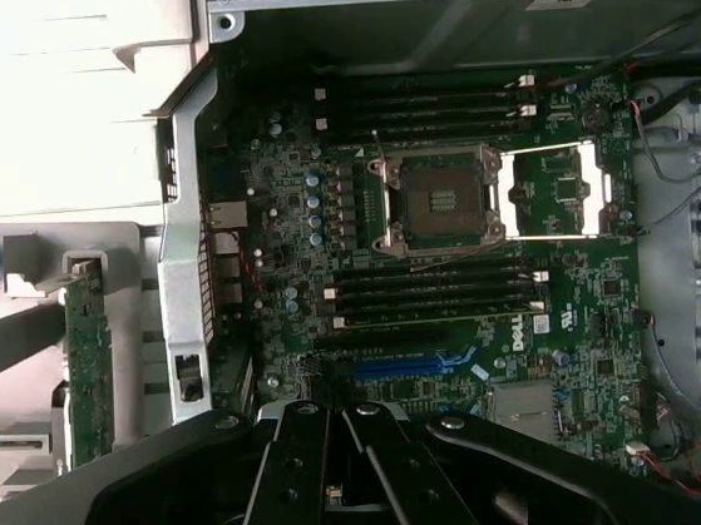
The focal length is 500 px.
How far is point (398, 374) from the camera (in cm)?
35.3
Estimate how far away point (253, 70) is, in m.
0.316
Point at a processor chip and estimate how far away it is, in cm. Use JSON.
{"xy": [443, 196], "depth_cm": 35.0}
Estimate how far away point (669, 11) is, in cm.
26.0
